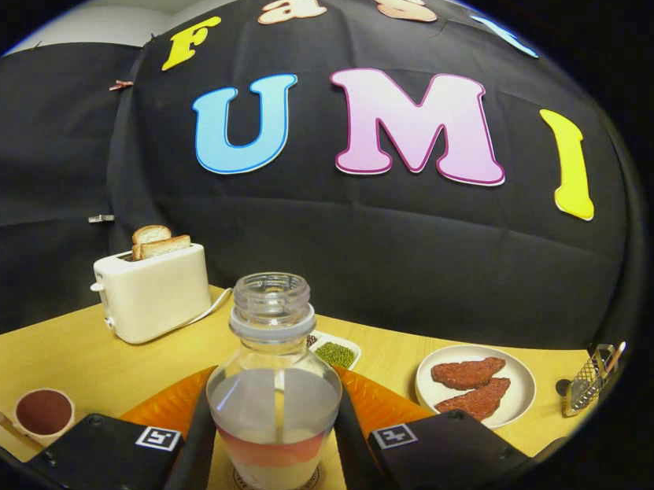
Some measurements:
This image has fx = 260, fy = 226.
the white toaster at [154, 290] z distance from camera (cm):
35
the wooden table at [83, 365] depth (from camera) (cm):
22
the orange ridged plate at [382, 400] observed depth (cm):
9
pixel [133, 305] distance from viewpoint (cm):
32
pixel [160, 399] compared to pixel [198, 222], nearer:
pixel [160, 399]
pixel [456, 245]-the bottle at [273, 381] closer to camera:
bottle at [273, 381]
